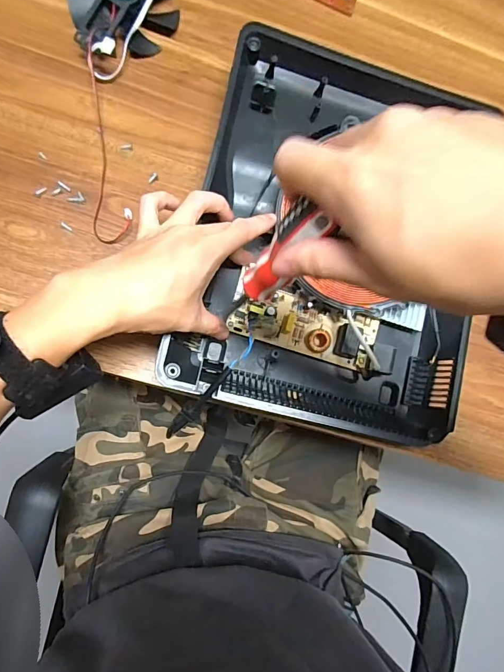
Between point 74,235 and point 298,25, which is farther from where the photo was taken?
point 298,25

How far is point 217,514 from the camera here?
50.5 centimetres

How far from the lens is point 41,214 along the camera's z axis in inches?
16.02

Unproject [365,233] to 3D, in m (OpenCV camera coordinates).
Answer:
(0.044, -0.038, 0.172)

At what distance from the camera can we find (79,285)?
0.286 meters

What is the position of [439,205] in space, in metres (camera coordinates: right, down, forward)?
(0.066, -0.044, 0.156)

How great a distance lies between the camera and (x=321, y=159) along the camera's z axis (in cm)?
18.3

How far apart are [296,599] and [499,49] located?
2.163 ft

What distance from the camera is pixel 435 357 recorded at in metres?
0.405

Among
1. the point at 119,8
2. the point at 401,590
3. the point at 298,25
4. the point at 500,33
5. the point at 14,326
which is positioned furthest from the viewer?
the point at 401,590

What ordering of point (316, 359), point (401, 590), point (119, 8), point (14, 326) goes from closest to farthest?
point (14, 326), point (316, 359), point (119, 8), point (401, 590)

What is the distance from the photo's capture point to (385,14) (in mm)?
523

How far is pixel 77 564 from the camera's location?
485 millimetres

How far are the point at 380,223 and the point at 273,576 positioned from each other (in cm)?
38.8

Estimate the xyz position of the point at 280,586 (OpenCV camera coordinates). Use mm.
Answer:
(29, 260, 393)

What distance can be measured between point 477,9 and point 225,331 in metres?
0.497

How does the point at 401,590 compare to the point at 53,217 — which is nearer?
the point at 53,217

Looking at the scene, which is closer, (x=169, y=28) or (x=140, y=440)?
(x=169, y=28)

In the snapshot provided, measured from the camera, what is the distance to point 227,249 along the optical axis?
0.338m

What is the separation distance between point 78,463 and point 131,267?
13.73 inches

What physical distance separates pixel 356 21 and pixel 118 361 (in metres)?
0.458

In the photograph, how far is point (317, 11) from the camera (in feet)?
1.658

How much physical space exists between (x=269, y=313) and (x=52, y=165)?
0.254 m
